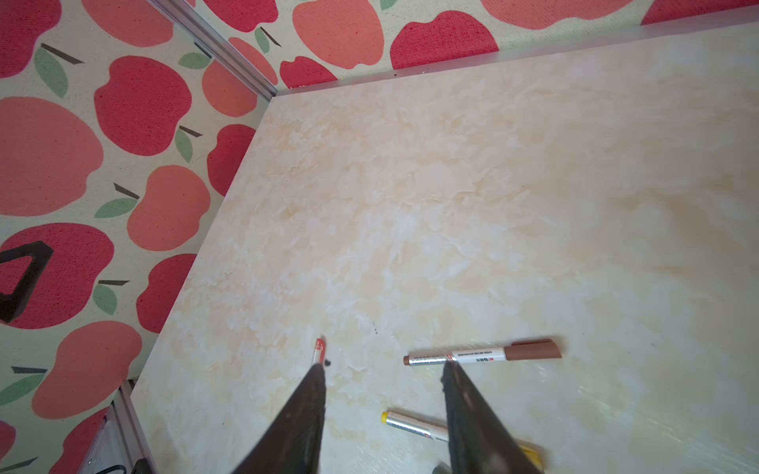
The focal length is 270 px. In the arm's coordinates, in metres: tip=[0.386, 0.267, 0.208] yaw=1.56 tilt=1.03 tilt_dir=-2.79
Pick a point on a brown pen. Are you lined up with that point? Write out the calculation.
Brown pen: pixel (531, 349)
Spot straight below the gripper: (488, 368)
Offset right in the picture ≈ 0.039 m
Offset up in the picture ≈ 0.013 m
Picture right, in the arm's axes = (cos(yaw), sin(yaw)) = (cos(1.56), sin(1.56)) = (0.011, 1.000)
Picture up, in the arm's axes = (-sin(yaw), cos(yaw)) = (-1.000, 0.011)
Move = offset right × picture right + offset up × picture up = 0.039 × (0.011, 1.000) + 0.013 × (-1.000, 0.011) = (-0.013, 0.039) m
Goal = tip + move = (0.386, 0.267) + (-0.013, 0.039) = (0.373, 0.306) m
Distance to move = √((-0.013)² + 0.039²) = 0.041 m
Lined up (within 0.02 m)? 0.041 ≥ 0.02, so no
